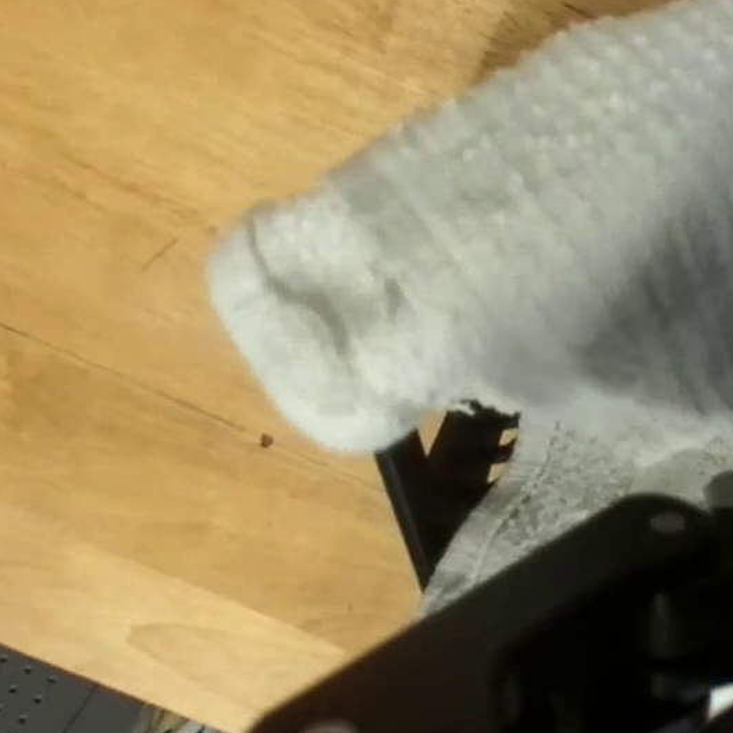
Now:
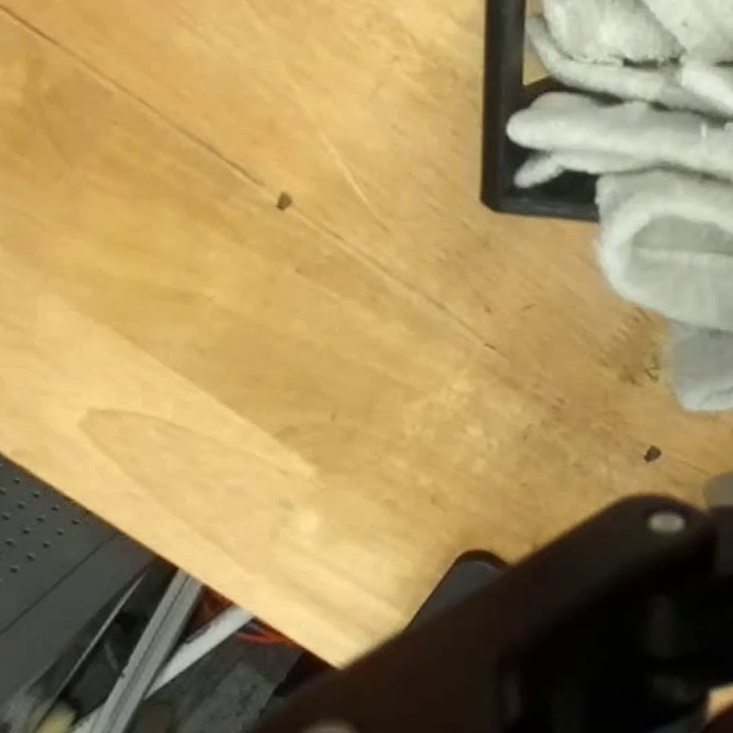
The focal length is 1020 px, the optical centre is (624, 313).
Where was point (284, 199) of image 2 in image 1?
[265, 439]
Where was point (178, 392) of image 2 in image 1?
[209, 605]
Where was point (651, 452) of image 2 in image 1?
hidden
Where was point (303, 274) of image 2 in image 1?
[298, 498]
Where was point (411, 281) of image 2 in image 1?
hidden
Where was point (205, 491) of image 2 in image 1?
[251, 679]
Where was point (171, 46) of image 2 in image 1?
[133, 325]
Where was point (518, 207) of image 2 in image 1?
hidden
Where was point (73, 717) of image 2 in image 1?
hidden
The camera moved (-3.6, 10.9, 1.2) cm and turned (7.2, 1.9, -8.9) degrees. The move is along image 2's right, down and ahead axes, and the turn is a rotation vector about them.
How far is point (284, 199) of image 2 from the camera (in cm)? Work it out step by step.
Match in image 1: (265, 439)
Lens distortion: small
Without the rotation = (265, 439) rotated by (-7.2, -1.9, 8.9) degrees = (193, 511)
Disparity in y = 511 - 199 = 312 px
Pixels from centre = 511 - 313 = 198 px
Depth = (focal length * move down - pixels from centre * move ahead) / disparity = (1020 * 10.9 - 198 * 1.2) / 312 = (11118 - 237.6) / 312 = 10880.4 / 312 = 34.9 cm
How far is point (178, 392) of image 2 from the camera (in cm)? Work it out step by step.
Match in image 1: (209, 605)
Lens distortion: small
Without the rotation = (209, 605) rotated by (-7.2, -1.9, 8.9) degrees = (98, 679)
Disparity in y = 679 - 392 = 287 px
Pixels from centre = 679 - 313 = 366 px
Depth = (focal length * move down - pixels from centre * move ahead) / disparity = (1020 * 10.9 - 366 * 1.2) / 287 = (11118 - 439.2) / 287 = 10678.8 / 287 = 37.2 cm
